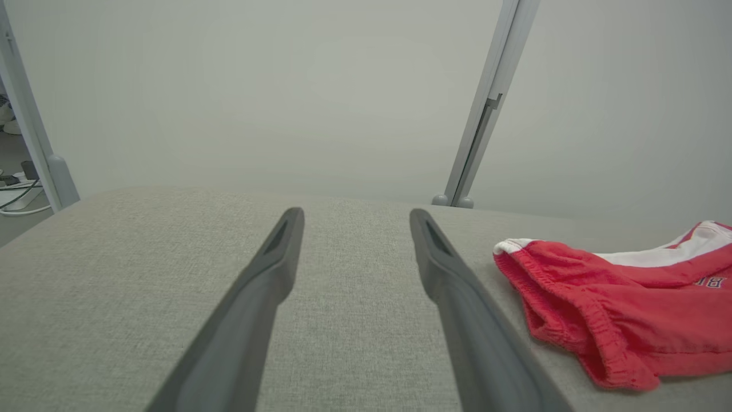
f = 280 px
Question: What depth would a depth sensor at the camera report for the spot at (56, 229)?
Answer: 28.5 centimeters.

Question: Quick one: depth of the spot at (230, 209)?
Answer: 34.6 centimeters.

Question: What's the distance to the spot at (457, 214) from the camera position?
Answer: 40.5 centimeters.

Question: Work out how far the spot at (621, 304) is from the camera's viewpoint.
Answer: 21.0 centimeters.

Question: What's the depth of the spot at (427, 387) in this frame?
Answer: 18.2 centimeters.

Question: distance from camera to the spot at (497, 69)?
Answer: 58.7 centimeters.

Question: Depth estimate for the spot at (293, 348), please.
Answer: 19.5 centimeters.

